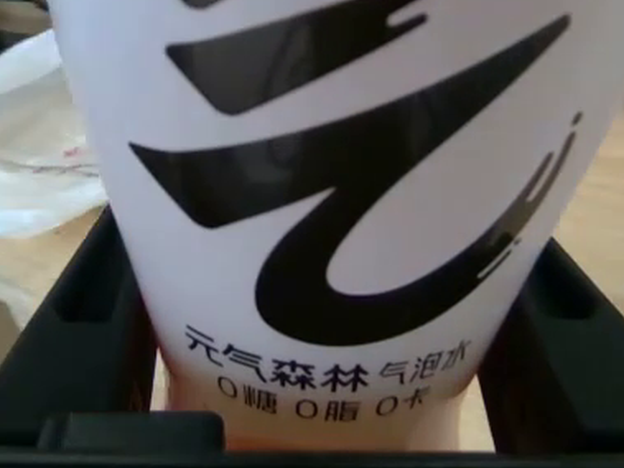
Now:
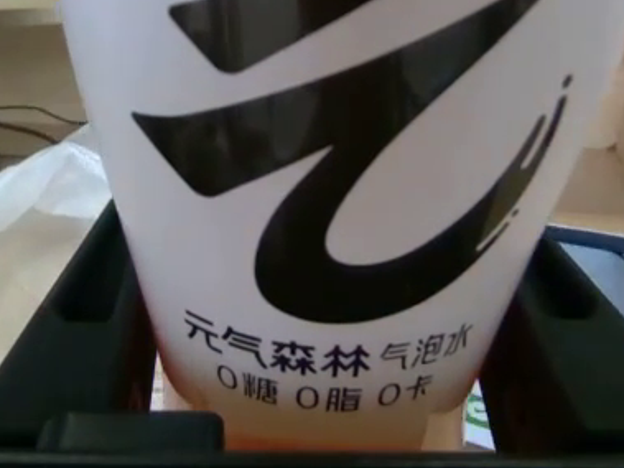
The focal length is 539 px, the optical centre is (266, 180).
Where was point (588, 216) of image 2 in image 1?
hidden
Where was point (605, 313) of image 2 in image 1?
on the gripper
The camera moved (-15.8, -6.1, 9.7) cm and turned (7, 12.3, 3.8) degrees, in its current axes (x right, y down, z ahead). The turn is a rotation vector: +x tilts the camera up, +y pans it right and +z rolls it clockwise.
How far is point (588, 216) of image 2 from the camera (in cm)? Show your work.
Match in image 1: hidden, so can't triangulate
Depth ≈ 42.8 cm
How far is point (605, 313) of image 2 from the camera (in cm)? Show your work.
Match in image 1: it moves with the camera, so can't triangulate
Depth ≈ 7.8 cm
